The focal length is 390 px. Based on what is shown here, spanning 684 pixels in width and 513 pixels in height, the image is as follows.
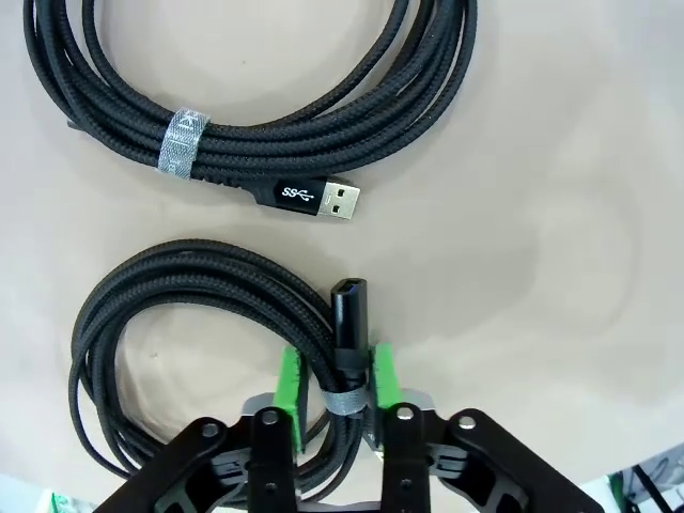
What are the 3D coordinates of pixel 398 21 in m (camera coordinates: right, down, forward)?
(0.018, -0.076, 0.104)

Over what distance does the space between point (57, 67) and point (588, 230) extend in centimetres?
21.3

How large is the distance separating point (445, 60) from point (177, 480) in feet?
0.47

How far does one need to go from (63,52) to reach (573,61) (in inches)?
7.31

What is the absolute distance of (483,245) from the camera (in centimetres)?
14.3

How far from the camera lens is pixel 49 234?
128 mm

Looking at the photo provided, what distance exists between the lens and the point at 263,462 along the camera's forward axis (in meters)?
0.09

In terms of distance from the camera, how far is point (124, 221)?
129 mm

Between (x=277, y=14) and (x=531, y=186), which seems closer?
(x=277, y=14)

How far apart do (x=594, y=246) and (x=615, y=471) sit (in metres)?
0.23

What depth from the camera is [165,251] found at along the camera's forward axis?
129mm

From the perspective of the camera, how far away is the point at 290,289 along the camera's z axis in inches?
5.35

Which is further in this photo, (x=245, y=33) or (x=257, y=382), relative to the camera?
(x=257, y=382)

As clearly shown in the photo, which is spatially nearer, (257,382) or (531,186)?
(531,186)

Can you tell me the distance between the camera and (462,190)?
0.14 m

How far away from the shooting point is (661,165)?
13.6 cm

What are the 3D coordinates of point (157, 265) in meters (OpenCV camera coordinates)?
(-0.065, 0.001, 0.128)

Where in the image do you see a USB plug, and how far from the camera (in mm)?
(321,200), 127 mm
